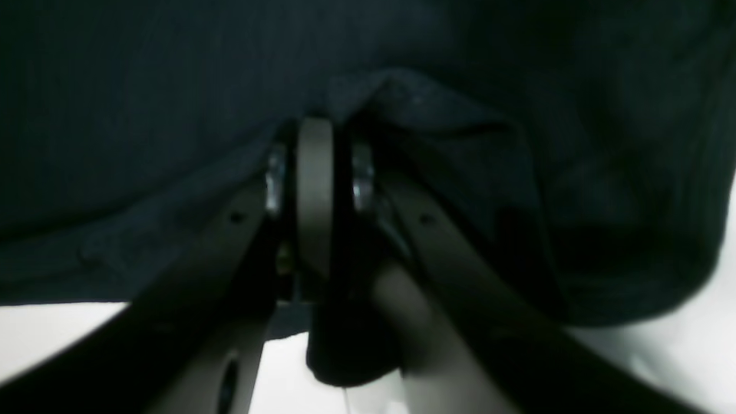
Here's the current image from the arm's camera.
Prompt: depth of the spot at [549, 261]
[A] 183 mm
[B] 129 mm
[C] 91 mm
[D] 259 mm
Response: B

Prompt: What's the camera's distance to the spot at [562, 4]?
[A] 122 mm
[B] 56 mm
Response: A

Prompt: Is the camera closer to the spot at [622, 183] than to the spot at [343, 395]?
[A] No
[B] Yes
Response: B

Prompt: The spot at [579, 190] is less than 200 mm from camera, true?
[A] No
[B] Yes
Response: B

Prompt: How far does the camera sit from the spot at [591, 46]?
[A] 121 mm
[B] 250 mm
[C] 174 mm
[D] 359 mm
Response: A

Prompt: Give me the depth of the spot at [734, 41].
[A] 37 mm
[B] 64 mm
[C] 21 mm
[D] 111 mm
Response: D

